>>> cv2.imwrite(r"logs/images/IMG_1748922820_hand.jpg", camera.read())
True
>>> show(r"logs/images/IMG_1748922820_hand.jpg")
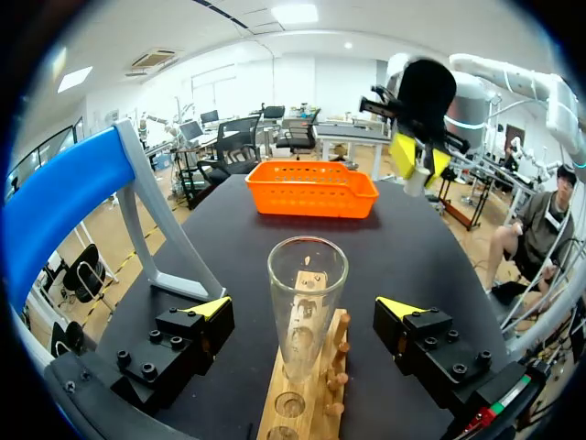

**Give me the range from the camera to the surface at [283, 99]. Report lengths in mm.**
4170mm.

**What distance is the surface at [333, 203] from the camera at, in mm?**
415mm.

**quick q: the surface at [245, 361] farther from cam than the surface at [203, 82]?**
No.

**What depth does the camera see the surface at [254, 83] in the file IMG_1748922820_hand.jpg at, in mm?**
3955mm.

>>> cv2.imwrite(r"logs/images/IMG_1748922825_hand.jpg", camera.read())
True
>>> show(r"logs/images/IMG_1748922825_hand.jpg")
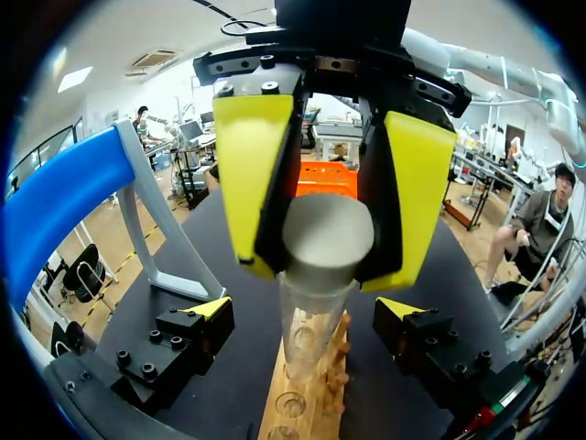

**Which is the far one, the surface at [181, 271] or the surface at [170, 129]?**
The surface at [170, 129].

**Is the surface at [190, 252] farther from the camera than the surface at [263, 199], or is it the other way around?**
The surface at [190, 252].

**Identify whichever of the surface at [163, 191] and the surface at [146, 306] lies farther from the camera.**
The surface at [163, 191].

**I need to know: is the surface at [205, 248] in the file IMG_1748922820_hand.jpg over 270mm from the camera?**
Yes.

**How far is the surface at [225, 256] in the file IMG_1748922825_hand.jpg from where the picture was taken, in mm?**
350mm.

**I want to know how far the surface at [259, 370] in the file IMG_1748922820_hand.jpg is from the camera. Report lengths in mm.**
188mm.

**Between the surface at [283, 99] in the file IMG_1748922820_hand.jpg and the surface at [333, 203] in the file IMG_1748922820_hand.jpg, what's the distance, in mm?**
5010mm.

